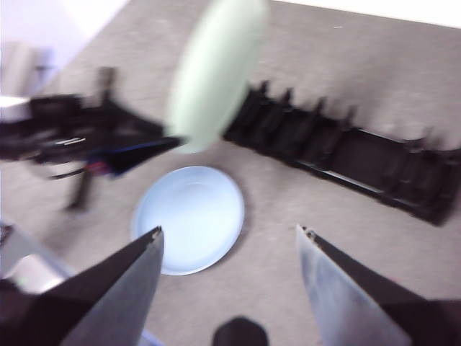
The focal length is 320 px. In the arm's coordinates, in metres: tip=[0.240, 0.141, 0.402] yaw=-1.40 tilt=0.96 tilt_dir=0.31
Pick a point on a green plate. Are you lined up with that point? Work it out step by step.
Green plate: pixel (216, 71)
Where the gripper would land, going straight down: (289, 341)
Gap right in the image ~ -0.049 m
Gap up in the image ~ 0.257 m
Image right, in the arm's axes = (cos(yaw), sin(yaw)) = (cos(-1.40), sin(-1.40)) = (0.170, -0.985)
Image up, in the arm's axes = (-sin(yaw), cos(yaw)) = (0.985, 0.170)
Move = gap right * image right + gap up * image up = -0.049 * (0.170, -0.985) + 0.257 * (0.985, 0.170) = (0.245, 0.092) m
Goal = tip + move = (0.240, 0.141) + (0.245, 0.092) = (0.485, 0.233) m
Distance to move = sqrt(0.245**2 + 0.092**2) = 0.262 m
Lined up (within 0.02 m)? 0.262 >= 0.02, so no
